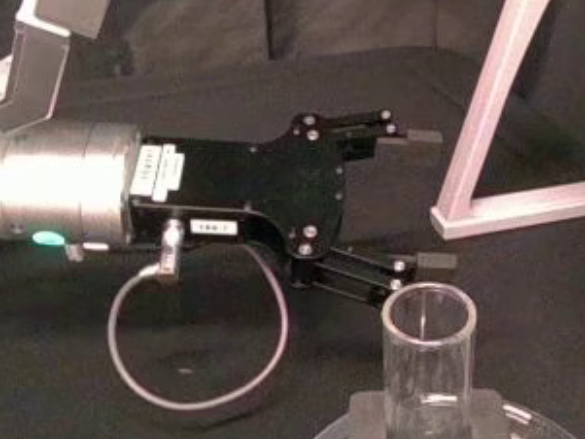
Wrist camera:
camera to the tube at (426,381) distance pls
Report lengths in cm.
Maybe 13.8 cm.
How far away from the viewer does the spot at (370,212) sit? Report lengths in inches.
21.5 in from the camera.
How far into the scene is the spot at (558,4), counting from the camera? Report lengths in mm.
820 mm, roughly.
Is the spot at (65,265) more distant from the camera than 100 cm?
no
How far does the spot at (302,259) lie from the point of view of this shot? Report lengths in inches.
Somewhere near 13.2 in.
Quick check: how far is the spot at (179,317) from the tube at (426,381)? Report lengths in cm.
I get 32.8 cm.
